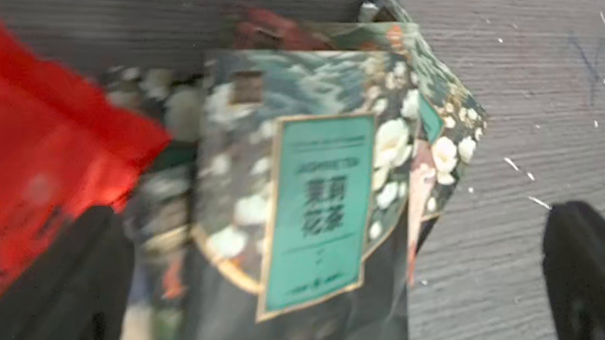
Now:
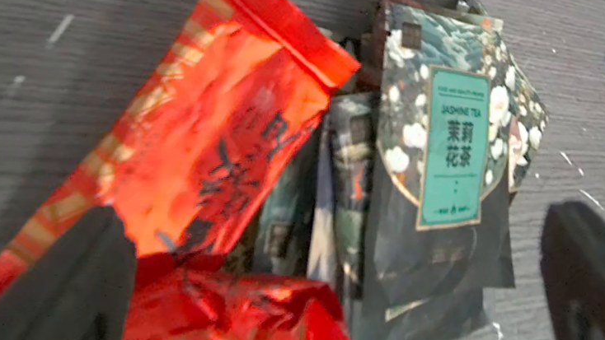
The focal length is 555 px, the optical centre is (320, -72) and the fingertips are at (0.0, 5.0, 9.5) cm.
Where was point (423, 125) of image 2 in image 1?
[266, 195]
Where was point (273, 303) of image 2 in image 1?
out of view
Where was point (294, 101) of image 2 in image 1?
[87, 184]
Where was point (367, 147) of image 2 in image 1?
[184, 234]
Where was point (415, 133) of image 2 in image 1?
[253, 207]
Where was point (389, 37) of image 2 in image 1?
[211, 96]
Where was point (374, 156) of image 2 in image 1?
[192, 244]
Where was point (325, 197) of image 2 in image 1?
[137, 292]
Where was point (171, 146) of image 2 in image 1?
out of view
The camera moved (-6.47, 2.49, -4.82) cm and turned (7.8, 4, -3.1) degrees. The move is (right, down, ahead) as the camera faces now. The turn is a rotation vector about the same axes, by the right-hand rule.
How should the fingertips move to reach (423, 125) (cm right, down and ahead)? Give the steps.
Match in image 1: (266, 195)
Lens distortion: small
Without the rotation = (266, 195) rotated by (-7.8, -4, 3.1) degrees = (203, 294)
Shift in x = 203 - 423 = -220 px
Pixels from centre = 203 - 320 = -117 px
Depth = (focal length × move right - pixels from centre × move ahead) / shift = (555 × (-6.47) - (-117) × (-4.82)) / (-220) = (-3590.85 - 563.94) / (-220) = -4154.79 / (-220) = 18.9 cm
Right of the camera ≈ 3.5 cm
Down from the camera ≈ 6.3 cm
From the fingertips = (right, down, depth) - fingertips = (3.5, 6.3, 18.9) - (0.0, 5.0, 9.5) = (3.5, 1.3, 9.4) cm
Would closing now pinch that exact spot? no
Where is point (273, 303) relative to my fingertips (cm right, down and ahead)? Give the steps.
Match in image 1: out of view, so can't triangulate
Depth by eye ≈ 14.9 cm
Right of the camera ≈ -1.3 cm
Down from the camera ≈ 9.5 cm
From the fingertips = (right, down, depth) - fingertips = (-1.3, 9.5, 14.9) - (0.0, 5.0, 9.5) = (-1.3, 4.5, 5.4) cm
Would closing now pinch that exact spot? no
